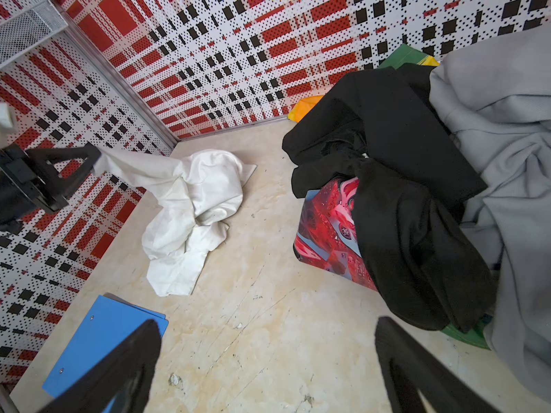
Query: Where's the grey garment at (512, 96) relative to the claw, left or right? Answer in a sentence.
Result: The lateral correction needed for the grey garment at (512, 96) is to the right.
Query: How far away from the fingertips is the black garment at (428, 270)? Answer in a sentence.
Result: Measured at the fingertips, my distance to the black garment at (428, 270) is 14.4 centimeters.
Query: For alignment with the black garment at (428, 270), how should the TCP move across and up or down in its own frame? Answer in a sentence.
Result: The sideways and vertical offset from the gripper's axis to the black garment at (428, 270) is 12.1 centimeters right and 3.4 centimeters down.
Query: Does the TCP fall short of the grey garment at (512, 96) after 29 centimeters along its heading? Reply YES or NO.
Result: NO
